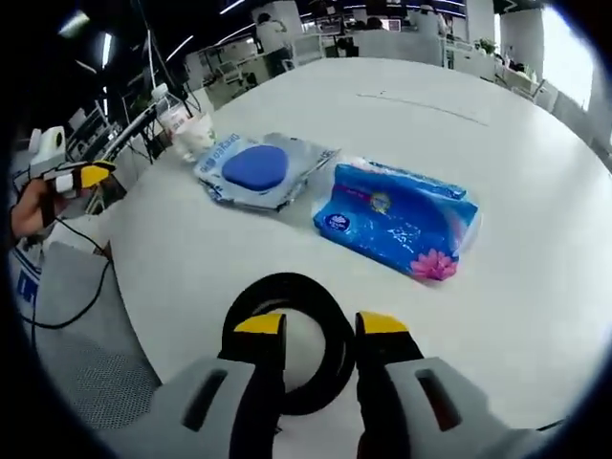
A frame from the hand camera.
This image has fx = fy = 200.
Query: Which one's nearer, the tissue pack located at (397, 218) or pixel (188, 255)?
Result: When the tissue pack located at (397, 218) and pixel (188, 255) are compared by distance to the camera, the closer is the tissue pack located at (397, 218).
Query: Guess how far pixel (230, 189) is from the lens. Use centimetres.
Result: The distance from the camera to pixel (230, 189) is 24.1 centimetres.
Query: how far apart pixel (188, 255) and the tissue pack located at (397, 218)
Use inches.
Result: Going straight from pixel (188, 255) to the tissue pack located at (397, 218) covers 8.7 inches.
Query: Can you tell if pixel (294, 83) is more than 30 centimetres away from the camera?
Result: yes
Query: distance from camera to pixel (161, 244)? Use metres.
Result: Relative to the camera, pixel (161, 244) sits at a depth of 0.218 metres.
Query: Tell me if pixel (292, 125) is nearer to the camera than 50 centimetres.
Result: yes
